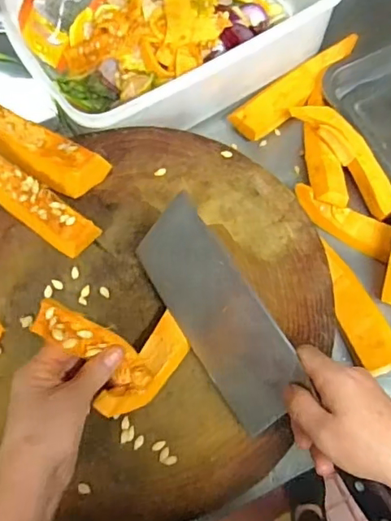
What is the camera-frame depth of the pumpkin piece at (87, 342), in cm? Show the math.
Opposite edges: (32, 332), (183, 333)
True size across the view ~ 12.9 cm
Size in pixels = sqrt((183 - 32)**2 + (333 - 332)**2) = 151 px
Focal length ~ 510 px
Distance from the camera = focal length * true size / size in pixels = 510 * 12.9 / 151 = 43.6 cm
